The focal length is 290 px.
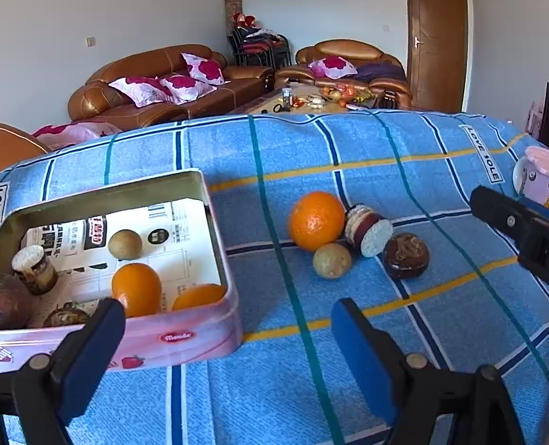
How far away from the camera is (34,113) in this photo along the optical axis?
1545mm

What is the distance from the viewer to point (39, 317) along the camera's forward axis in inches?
6.10

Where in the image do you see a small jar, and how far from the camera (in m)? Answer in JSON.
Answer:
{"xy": [33, 268], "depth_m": 0.161}

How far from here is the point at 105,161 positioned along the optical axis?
262mm

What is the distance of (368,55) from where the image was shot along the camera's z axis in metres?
3.031

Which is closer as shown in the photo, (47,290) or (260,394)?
(260,394)

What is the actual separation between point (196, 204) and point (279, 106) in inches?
59.42

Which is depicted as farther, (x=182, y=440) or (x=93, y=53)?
(x=93, y=53)

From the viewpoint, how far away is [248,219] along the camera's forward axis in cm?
25.6

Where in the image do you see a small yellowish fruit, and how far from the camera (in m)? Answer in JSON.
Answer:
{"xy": [332, 260], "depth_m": 0.191}

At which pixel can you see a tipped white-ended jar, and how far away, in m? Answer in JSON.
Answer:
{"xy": [368, 229], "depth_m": 0.202}

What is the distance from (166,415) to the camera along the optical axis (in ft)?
0.391

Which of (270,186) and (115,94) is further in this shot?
(115,94)

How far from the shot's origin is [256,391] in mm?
136

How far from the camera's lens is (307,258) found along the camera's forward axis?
0.219 metres

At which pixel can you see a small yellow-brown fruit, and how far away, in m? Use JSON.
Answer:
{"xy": [125, 245], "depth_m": 0.200}

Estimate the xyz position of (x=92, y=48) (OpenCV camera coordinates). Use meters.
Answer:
(-1.530, -1.570, 1.840)

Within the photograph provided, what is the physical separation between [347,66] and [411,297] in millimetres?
3347

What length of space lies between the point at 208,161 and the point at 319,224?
0.136m

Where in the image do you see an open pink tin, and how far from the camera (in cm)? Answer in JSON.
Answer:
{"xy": [186, 339], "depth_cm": 13.3}

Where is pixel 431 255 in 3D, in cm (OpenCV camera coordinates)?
(13.3, 2.7, 21.7)

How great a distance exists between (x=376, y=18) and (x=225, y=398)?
169.03 inches

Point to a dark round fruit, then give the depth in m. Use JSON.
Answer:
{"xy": [0, 298], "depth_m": 0.123}
